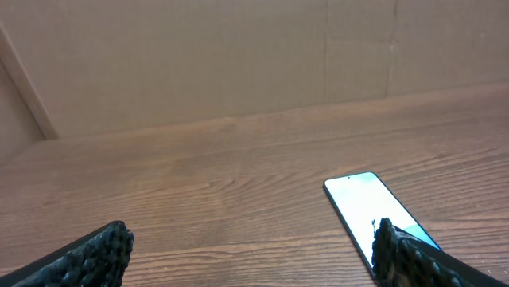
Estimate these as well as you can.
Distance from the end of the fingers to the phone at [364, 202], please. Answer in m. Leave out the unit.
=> 0.263
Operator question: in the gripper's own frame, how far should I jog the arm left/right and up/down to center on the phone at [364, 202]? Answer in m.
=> 0.135 right, 0.132 down
